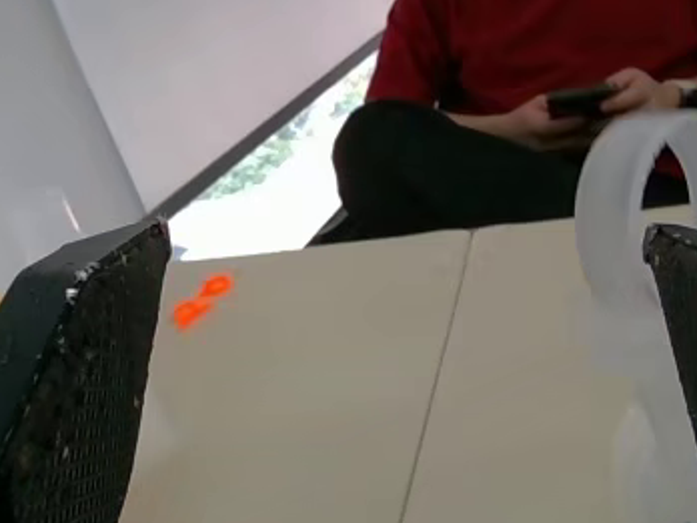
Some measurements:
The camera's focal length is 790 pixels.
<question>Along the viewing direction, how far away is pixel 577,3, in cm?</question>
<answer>Somewhere near 102.3 centimetres.</answer>
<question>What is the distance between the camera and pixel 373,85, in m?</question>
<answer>It's about 1.152 metres away.</answer>
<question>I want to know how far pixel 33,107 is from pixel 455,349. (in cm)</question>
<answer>Roughly 59.3 centimetres.</answer>
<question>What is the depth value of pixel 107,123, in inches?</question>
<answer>Somewhere near 37.8 inches.</answer>
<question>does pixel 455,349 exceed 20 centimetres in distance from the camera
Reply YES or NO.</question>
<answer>YES.</answer>
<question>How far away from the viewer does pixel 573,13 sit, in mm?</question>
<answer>It's 1026 millimetres away.</answer>
